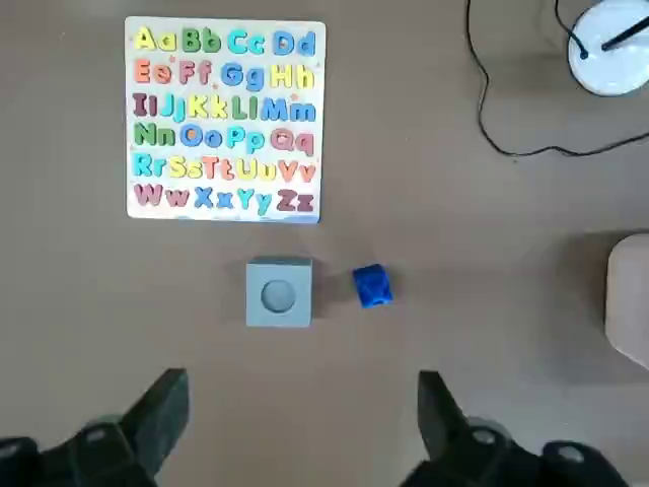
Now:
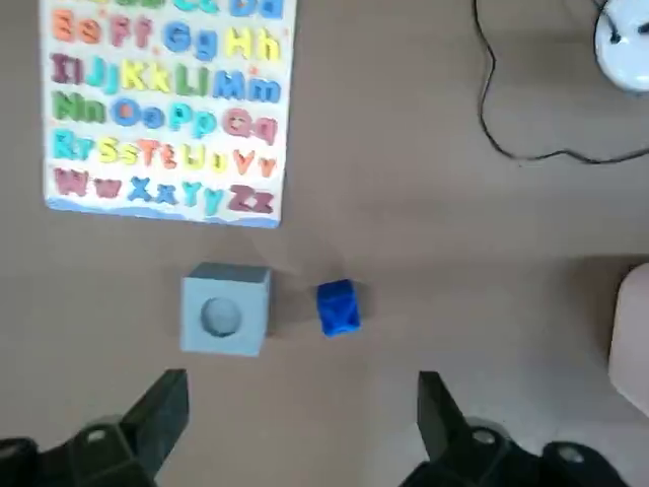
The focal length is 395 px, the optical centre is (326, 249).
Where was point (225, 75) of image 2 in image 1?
[271, 102]
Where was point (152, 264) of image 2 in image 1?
[215, 259]
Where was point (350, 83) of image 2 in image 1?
[372, 102]
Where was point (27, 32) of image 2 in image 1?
[116, 79]
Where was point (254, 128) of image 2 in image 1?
[295, 142]
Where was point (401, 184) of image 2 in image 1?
[417, 181]
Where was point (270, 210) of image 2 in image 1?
[311, 209]
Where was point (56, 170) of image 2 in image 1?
[136, 186]
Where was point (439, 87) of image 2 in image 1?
[444, 101]
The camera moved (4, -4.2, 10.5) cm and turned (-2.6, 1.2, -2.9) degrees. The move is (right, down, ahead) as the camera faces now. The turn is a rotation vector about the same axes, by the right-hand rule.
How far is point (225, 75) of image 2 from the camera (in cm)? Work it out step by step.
Same point in image 1: (271, 102)
Lens distortion: small
Without the rotation = (271, 102) rotated by (2.6, -1.2, 2.9) degrees = (270, 78)
Parallax in x = 270 - 225 = 45 px
Pixels from centre = 270 - 326 = -56 px
Depth = (focal length * move right - pixels from centre * move ahead) / parallax = (395 * 4 - (-56) * 10.5) / 45 = (1580 - (-588)) / 45 = 2168 / 45 = 48.2 cm
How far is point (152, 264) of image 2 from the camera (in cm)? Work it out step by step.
Same point in image 1: (215, 259)
Lens distortion: small
Without the rotation = (215, 259) rotated by (2.6, -1.2, 2.9) degrees = (206, 235)
Parallax in x = 206 - 152 = 54 px
Pixels from centre = 206 - 326 = -120 px
Depth = (focal length * move right - pixels from centre * move ahead) / parallax = (395 * 4 - (-120) * 10.5) / 54 = (1580 - (-1260)) / 54 = 2840 / 54 = 52.6 cm
